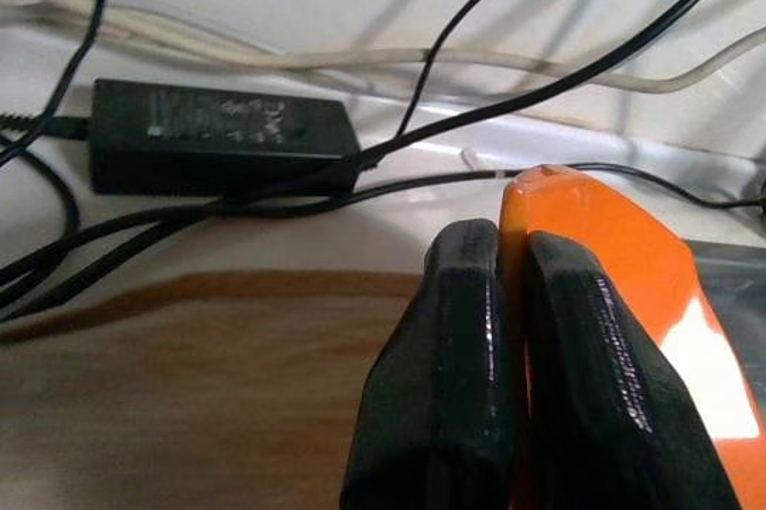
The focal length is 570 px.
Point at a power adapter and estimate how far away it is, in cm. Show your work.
Pixel: (211, 136)
Edge pixels: (87, 136), (357, 146)
Size in pixels = √((357 - 87)² + (146 - 136)²) = 270 px
Real size ≈ 12.9 cm
Depth = focal length · real size / size in pixels = 570 · 12.9 / 270 = 27.2 cm
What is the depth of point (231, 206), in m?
0.288
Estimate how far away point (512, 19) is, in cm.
35.4
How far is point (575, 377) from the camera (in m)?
0.063
